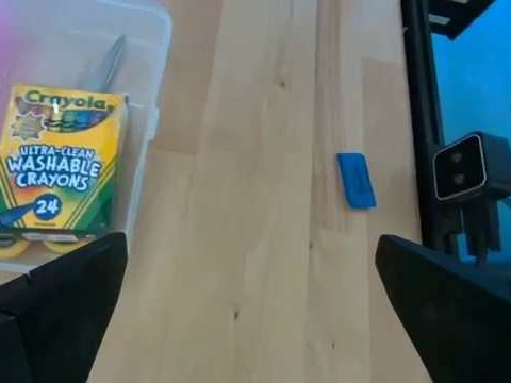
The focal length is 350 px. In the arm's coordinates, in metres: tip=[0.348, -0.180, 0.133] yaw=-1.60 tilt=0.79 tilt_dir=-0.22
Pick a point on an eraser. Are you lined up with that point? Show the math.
Eraser: pixel (359, 193)
Spot straight below the gripper: (198, 305)
Error right in the picture ≈ 0.126 m
Error up in the picture ≈ 0.088 m
Picture right, in the arm's axes = (cos(yaw), sin(yaw)) = (cos(-1.60), sin(-1.60)) = (-0.029, -1.000)
Picture up, in the arm's axes = (-sin(yaw), cos(yaw)) = (1.000, -0.029)
Move = error right × picture right + error up × picture up = 0.126 × (-0.029, -1.000) + 0.088 × (1.000, -0.029) = (0.084, -0.129) m
New position = tip + move = (0.348, -0.180) + (0.084, -0.129) = (0.432, -0.309) m
Distance to move = √(0.084² + (-0.129)²) = 0.154 m
Lined up (within 0.02 m)? 0.154 ≥ 0.02, so no
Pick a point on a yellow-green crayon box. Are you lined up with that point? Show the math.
Yellow-green crayon box: pixel (49, 196)
Spot straight below the gripper: (198, 305)
Error right in the picture ≈ -0.095 m
Error up in the picture ≈ 0.056 m
Picture right, in the arm's axes = (cos(yaw), sin(yaw)) = (cos(-1.60), sin(-1.60)) = (-0.029, -1.000)
Picture up, in the arm's axes = (-sin(yaw), cos(yaw)) = (1.000, -0.029)
Move = error right × picture right + error up × picture up = -0.095 × (-0.029, -1.000) + 0.056 × (1.000, -0.029) = (0.059, 0.093) m
New position = tip + move = (0.348, -0.180) + (0.059, 0.093) = (0.407, -0.087) m
Distance to move = √(0.059² + 0.093²) = 0.110 m
Lined up (within 0.02 m)? 0.110 ≥ 0.02, so no
